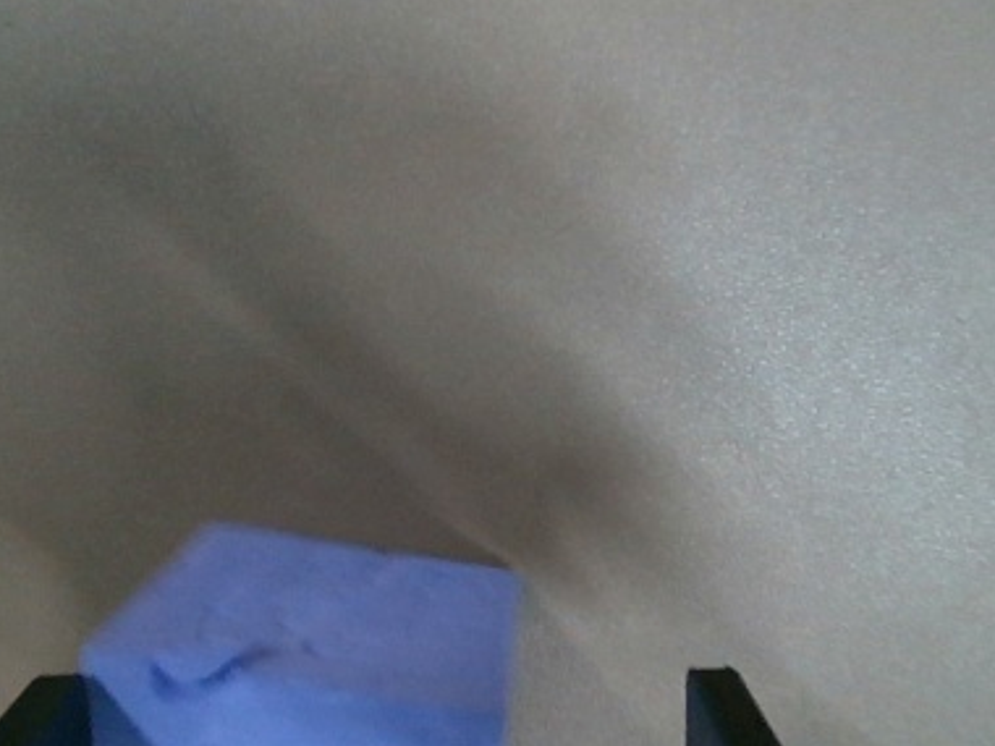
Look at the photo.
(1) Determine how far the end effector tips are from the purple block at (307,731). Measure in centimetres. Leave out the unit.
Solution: 3.2
